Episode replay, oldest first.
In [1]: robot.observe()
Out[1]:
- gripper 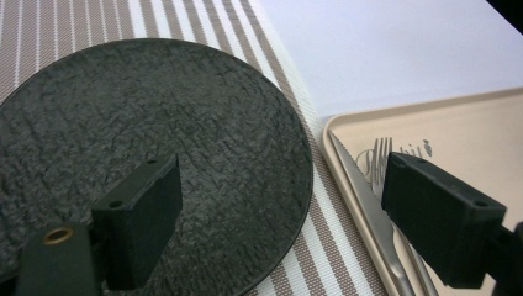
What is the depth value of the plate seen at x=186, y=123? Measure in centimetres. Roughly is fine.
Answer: 21
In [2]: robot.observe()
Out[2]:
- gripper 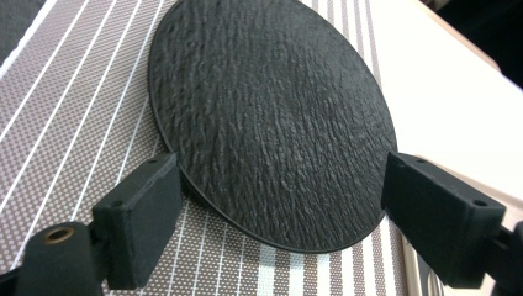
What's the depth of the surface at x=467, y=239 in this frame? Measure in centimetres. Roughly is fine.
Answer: 6
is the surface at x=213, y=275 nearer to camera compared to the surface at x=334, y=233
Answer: Yes
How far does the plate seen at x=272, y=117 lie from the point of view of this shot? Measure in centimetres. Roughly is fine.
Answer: 19
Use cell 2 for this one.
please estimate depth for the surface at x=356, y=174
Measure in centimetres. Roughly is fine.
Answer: 21
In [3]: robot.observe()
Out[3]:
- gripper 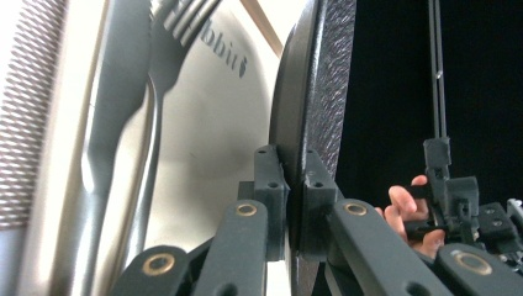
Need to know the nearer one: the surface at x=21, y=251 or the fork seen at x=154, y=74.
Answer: surface at x=21, y=251
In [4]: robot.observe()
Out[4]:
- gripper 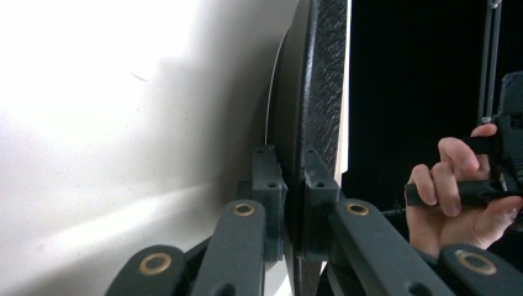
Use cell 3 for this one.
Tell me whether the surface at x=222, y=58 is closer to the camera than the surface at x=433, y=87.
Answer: Yes
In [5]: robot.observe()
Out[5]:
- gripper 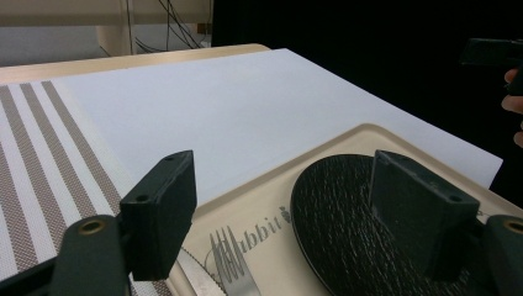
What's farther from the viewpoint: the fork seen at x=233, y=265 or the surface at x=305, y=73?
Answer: surface at x=305, y=73
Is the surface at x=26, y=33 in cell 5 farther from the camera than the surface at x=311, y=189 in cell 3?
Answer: Yes
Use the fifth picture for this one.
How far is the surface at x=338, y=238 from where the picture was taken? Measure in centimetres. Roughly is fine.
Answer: 25
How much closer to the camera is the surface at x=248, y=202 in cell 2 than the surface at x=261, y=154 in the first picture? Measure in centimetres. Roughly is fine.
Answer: 5
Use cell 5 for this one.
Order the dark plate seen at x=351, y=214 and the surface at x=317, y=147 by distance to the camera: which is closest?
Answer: dark plate seen at x=351, y=214
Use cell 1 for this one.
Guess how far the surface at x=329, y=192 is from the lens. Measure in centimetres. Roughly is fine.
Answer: 22
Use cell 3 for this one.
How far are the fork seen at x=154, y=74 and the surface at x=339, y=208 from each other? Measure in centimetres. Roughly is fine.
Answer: 9
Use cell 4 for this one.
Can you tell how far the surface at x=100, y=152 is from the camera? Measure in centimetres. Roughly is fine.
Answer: 7
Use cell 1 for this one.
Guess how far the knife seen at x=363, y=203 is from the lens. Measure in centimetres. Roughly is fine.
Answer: 22
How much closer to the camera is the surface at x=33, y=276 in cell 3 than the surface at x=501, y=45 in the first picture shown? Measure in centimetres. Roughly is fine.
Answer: 37
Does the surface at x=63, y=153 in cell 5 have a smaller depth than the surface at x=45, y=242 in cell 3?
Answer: No
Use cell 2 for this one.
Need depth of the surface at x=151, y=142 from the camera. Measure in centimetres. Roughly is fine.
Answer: 15
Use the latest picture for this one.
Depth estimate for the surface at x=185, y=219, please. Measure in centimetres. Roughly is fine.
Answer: 8
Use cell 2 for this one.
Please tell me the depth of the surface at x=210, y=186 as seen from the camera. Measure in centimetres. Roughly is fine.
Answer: 14
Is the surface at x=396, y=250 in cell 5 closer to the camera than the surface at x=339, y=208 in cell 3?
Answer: No
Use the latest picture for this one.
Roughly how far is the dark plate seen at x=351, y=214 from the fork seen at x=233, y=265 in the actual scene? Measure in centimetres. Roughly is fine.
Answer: 13
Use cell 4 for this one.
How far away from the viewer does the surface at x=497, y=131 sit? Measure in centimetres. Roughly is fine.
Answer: 25
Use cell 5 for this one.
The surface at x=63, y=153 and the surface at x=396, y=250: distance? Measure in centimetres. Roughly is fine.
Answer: 35
